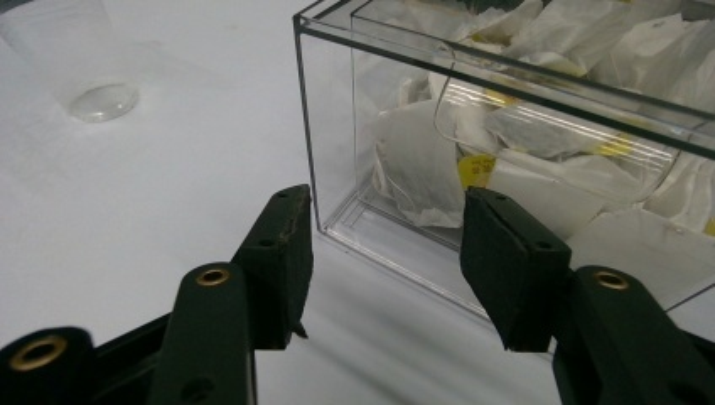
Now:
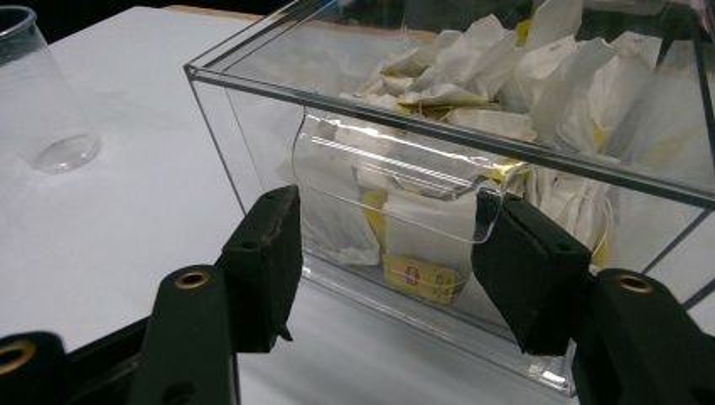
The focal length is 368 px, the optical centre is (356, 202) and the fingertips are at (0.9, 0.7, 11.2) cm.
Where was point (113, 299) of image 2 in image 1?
[160, 257]
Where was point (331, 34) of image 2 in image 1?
out of view
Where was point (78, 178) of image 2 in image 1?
[116, 129]
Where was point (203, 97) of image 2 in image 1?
[306, 51]
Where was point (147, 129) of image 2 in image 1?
[187, 84]
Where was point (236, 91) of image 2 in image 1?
[347, 48]
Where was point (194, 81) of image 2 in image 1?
[301, 34]
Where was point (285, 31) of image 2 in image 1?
out of view
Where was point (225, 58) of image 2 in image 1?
[333, 11]
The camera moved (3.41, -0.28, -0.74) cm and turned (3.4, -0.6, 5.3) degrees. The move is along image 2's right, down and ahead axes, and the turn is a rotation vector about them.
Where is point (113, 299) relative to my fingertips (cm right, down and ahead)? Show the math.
Same point in image 1: (160, 257)
Lens distortion: small
Corrected for the turn = (160, 257) rotated by (-3.4, 0.6, -5.3) degrees = (170, 297)
Parallax in x = 170 - 113 = 57 px
Pixels from centre = 170 - 356 = -186 px
Depth = (focal length * move right - pixels from centre * move ahead) / parallax = (368 * 3.41 - (-186) * (-0.74)) / 57 = (1254.88 - 137.64) / 57 = 1117.24 / 57 = 19.6 cm
Right of the camera = (x - centre x) * depth / focal length = (113 - 356) * 19.6 / 368 = -12.9 cm
Down from the camera = (y - centre y) * depth / focal length = (299 - 202) * 19.6 / 368 = 5.2 cm
From the fingertips = (right, down, depth) - fingertips = (-12.9, 5.2, 19.6) - (0.9, 0.7, 11.2) = (-13.8, 4.5, 8.4) cm
Would the fingertips close on that exact spot? no
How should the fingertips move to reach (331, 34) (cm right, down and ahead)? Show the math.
Same point in image 1: out of view, so can't triangulate
Depth by eye ~ 18.6 cm
Right of the camera = (x - centre x) * depth / focal length = (331 - 356) * 18.6 / 368 = -1.3 cm
Down from the camera = (y - centre y) * depth / focal length = (34 - 202) * 18.6 / 368 = -8.5 cm
From the fingertips = (right, down, depth) - fingertips = (-1.3, -8.5, 18.6) - (0.9, 0.7, 11.2) = (-2.2, -9.2, 7.4) cm
Would the fingertips close on that exact spot? no
